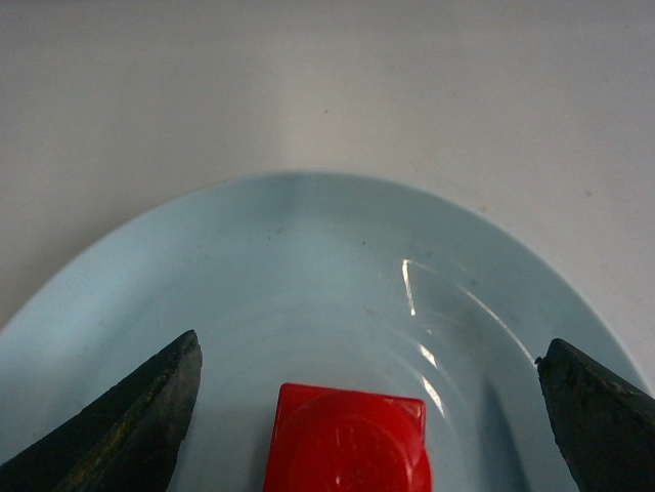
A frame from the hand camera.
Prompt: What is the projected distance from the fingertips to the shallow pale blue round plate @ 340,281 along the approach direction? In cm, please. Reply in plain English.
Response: The axial distance from the jaws to the shallow pale blue round plate @ 340,281 is 3.6 centimetres.

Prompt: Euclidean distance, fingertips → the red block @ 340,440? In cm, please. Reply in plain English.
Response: The distance separating the red block @ 340,440 from the fingertips is 3.3 centimetres.

